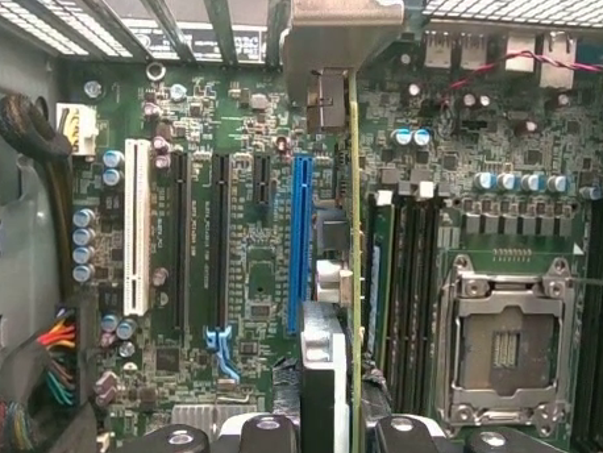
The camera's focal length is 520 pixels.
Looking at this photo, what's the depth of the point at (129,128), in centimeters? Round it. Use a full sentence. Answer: Along the camera's viewing axis, the point at (129,128) is 26 cm out.
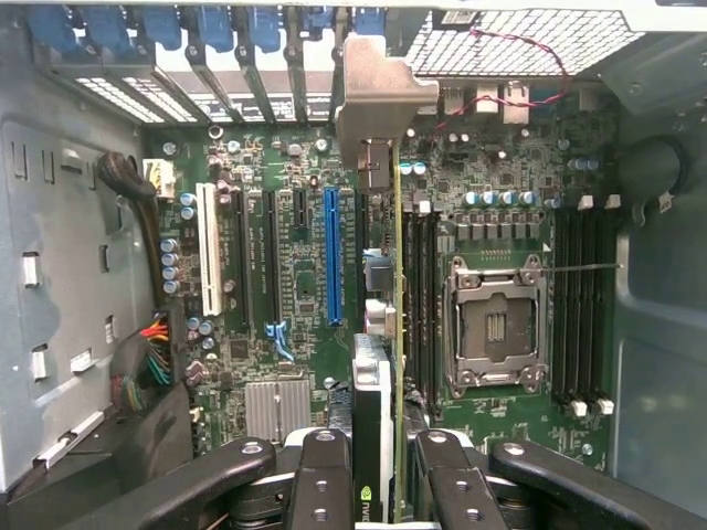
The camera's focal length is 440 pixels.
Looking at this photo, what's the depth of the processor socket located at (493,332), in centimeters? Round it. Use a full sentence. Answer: Along the camera's viewing axis, the processor socket located at (493,332) is 31 cm out.
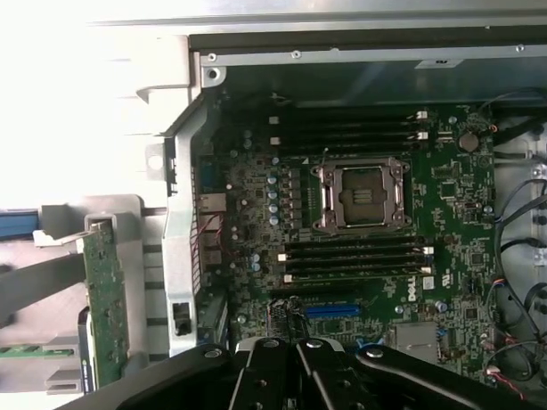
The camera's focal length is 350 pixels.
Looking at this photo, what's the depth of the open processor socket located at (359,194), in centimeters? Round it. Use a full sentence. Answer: Along the camera's viewing axis, the open processor socket located at (359,194) is 36 cm out.
